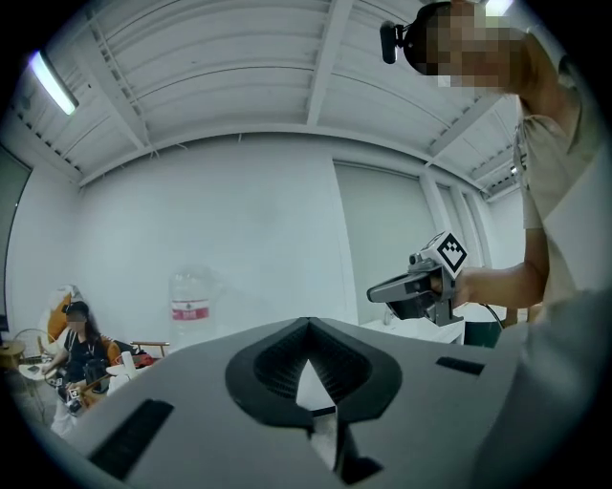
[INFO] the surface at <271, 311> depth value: 98.4 cm
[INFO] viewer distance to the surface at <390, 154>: 162.4 cm
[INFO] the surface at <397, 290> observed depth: 21.0 cm
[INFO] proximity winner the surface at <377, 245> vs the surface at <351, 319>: the surface at <351, 319>
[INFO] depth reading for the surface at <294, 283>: 106.0 cm
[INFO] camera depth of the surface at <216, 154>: 127.9 cm
